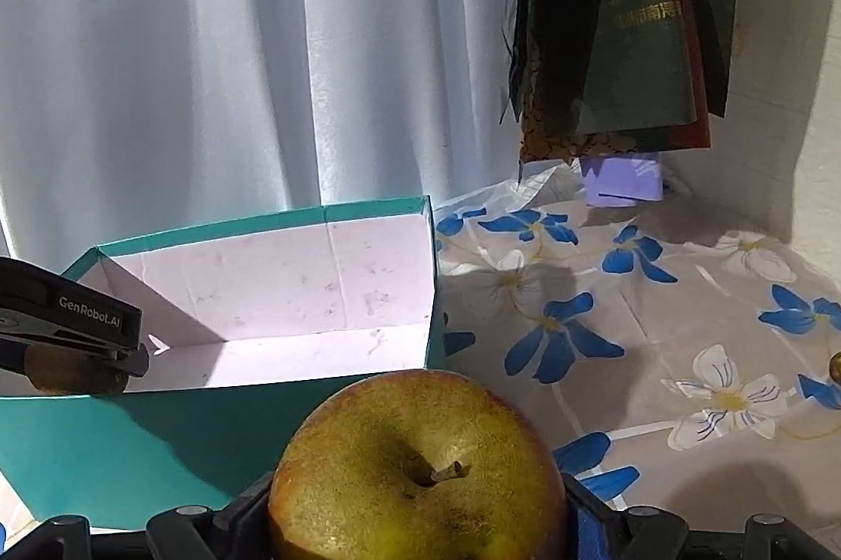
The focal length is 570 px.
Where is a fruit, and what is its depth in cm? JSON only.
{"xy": [418, 499], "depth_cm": 10.1}
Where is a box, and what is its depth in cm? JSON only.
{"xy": [269, 312], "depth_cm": 46.1}
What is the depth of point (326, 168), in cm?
59.2
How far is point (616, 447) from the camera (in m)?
0.326
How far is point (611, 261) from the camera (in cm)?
49.9
